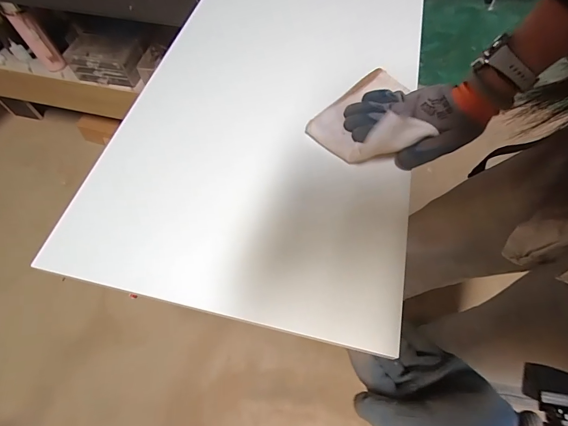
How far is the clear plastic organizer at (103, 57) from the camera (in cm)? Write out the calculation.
Edge pixels: (62, 55), (137, 64)
True span ~ 26.2 cm
Span in the image = sqrt((137 - 62)**2 + (64 - 55)**2) = 76 px
Focal length ~ 320 px
Distance = focal length * true span / span in the image = 320 * 26.2 / 76 = 110.3 cm
